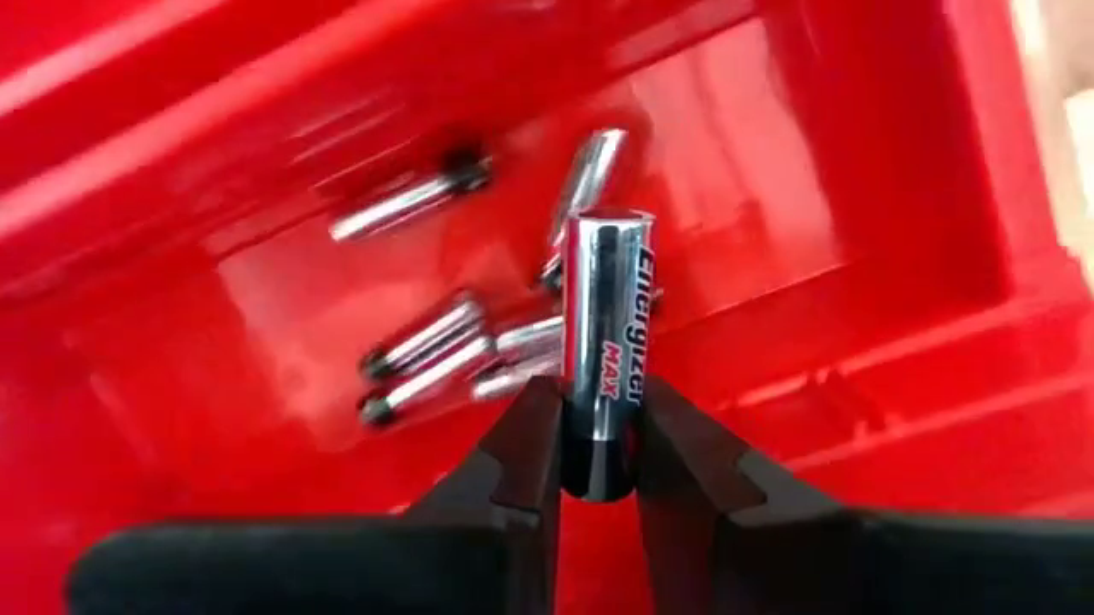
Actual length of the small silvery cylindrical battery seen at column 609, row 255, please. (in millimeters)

~47 mm.

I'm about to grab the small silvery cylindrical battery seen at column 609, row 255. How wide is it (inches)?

~0.5 in.

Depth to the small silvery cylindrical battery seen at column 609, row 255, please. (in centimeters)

~8.5 cm.

